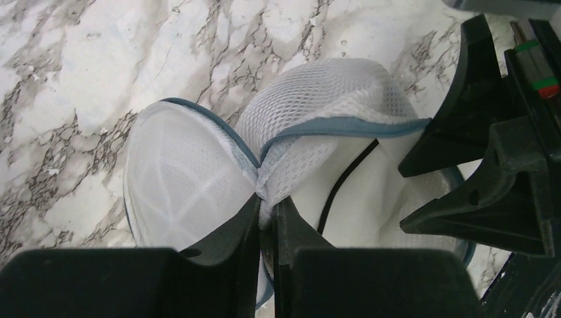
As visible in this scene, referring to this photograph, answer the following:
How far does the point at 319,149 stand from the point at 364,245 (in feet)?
0.492

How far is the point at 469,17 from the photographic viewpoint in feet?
1.001

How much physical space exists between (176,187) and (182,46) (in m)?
0.152

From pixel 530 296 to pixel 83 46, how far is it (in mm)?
505

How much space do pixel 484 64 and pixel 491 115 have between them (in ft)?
0.124

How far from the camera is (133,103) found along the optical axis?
26.2 centimetres

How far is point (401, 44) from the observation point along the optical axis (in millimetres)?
294

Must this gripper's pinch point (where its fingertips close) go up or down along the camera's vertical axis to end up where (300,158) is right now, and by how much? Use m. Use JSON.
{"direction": "up", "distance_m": 0.020}

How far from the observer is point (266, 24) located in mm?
280

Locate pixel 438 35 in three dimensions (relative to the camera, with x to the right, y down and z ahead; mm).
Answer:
(164, -134, 299)

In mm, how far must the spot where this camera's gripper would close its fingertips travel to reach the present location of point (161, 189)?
93

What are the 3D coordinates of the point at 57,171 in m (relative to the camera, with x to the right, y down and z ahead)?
(-0.200, 0.008, 0.252)

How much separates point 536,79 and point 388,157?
5.34 inches

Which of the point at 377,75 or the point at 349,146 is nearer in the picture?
the point at 377,75

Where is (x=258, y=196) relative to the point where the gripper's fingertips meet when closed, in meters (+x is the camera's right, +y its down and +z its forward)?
(-0.004, -0.003, -0.016)

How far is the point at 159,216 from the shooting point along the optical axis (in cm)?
20.5

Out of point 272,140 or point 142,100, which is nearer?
point 272,140

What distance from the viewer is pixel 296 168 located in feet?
0.463

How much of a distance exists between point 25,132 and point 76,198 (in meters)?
0.074

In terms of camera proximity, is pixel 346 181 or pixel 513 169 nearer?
pixel 513 169

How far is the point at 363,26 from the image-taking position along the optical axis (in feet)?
0.954

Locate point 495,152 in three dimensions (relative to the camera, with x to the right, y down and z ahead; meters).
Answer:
(0.086, -0.004, 0.115)

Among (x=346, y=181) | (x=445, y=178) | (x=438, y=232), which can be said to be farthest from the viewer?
(x=346, y=181)

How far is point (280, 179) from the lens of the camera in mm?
137

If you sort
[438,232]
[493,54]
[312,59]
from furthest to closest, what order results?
[312,59] > [438,232] > [493,54]

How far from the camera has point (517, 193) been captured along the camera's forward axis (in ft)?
0.445

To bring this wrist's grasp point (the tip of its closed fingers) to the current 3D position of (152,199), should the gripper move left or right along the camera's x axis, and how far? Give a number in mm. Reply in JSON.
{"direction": "left", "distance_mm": 88}
